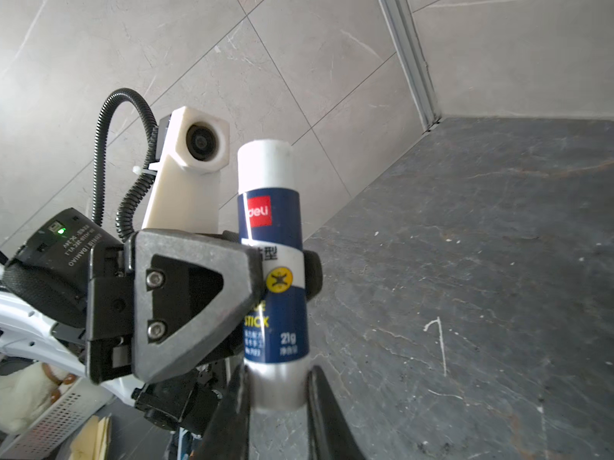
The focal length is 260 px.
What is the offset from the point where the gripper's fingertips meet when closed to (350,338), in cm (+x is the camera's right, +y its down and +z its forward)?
(7.5, 10.5, 31.0)

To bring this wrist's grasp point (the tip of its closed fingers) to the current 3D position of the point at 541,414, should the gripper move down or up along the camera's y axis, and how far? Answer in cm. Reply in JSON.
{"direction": "down", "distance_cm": 10.4}

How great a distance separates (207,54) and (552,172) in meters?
0.631

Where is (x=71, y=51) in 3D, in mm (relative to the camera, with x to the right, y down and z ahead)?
(-447, -320, 445)

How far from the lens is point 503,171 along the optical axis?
46.2 cm

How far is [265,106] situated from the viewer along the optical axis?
59.4 cm

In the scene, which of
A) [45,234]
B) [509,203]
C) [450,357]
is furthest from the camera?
[509,203]

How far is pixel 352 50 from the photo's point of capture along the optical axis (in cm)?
61.9

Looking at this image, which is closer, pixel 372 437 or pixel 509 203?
pixel 372 437

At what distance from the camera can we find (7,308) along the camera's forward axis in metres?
0.238

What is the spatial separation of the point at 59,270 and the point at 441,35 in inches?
29.23

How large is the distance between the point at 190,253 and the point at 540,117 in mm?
637

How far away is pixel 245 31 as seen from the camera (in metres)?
0.531

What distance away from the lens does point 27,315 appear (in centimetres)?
23.9

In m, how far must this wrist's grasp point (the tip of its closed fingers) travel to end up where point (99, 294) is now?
0.091

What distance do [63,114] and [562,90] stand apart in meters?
0.906

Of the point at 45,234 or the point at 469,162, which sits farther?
the point at 469,162

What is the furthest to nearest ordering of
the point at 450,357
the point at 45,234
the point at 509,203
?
1. the point at 509,203
2. the point at 450,357
3. the point at 45,234

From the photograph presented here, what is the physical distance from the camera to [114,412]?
0.603 metres

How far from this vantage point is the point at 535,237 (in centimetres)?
36.3

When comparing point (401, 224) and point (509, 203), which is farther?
point (401, 224)

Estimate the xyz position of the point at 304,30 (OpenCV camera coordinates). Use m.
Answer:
(-0.010, -0.412, 0.569)

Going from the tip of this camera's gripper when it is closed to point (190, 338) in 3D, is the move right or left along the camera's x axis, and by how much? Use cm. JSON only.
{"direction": "left", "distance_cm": 3.4}

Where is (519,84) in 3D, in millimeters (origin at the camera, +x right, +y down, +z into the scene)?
(385, -249, 517)

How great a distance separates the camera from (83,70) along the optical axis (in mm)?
459

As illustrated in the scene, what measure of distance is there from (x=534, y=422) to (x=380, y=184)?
46.6 cm

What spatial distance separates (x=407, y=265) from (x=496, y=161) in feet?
0.777
